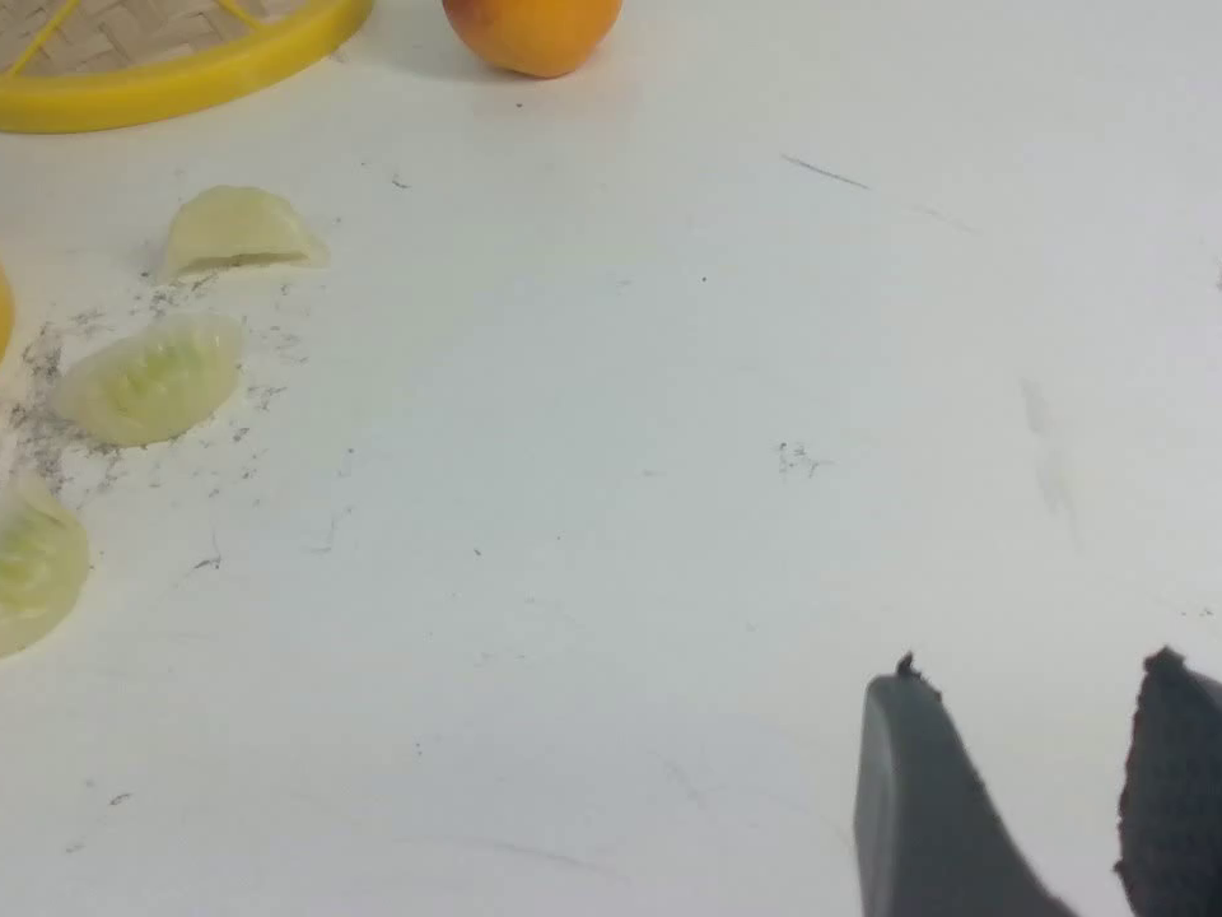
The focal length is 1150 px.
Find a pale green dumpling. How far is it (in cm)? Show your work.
Position in the image: (155, 380)
Edges: (74, 422), (239, 345)
Span in the image = sqrt((239 - 74)^2 + (422 - 345)^2) = 182 px
Actual span ≈ 5.5 cm
Depth = focal length * actual span / span in the image = 1150 * 5.5 / 182 = 34.8 cm
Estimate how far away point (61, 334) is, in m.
0.404
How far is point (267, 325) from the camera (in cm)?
39.4
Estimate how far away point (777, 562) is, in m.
0.293
